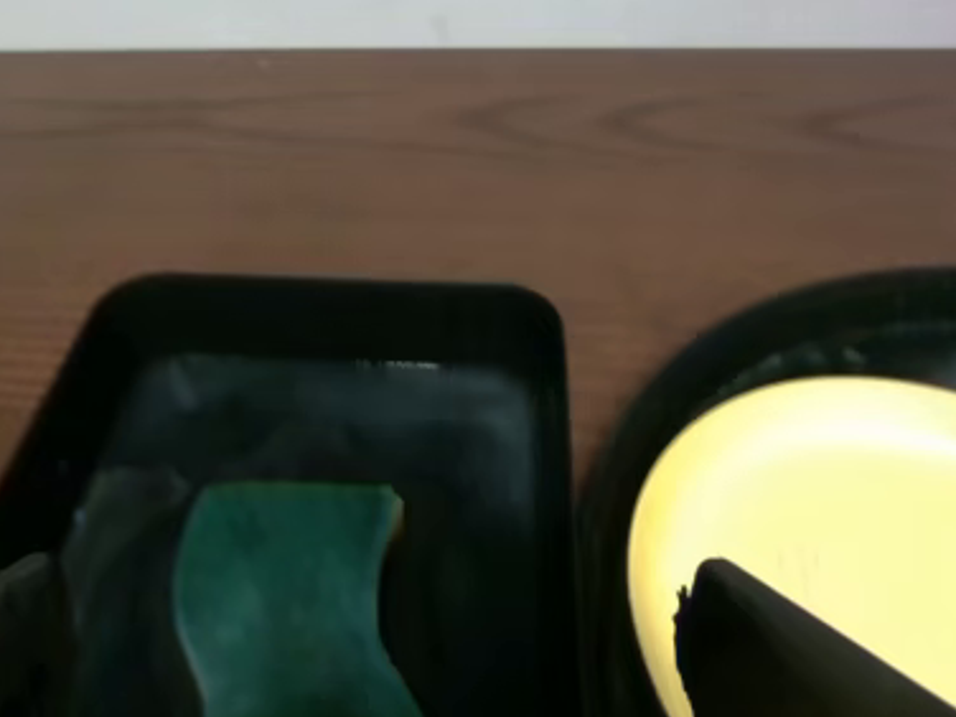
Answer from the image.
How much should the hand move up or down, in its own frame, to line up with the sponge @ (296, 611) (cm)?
11.6 centimetres down.
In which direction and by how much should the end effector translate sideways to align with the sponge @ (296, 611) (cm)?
2.4 centimetres to the left.
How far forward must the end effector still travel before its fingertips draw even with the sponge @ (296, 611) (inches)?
4.3 inches.
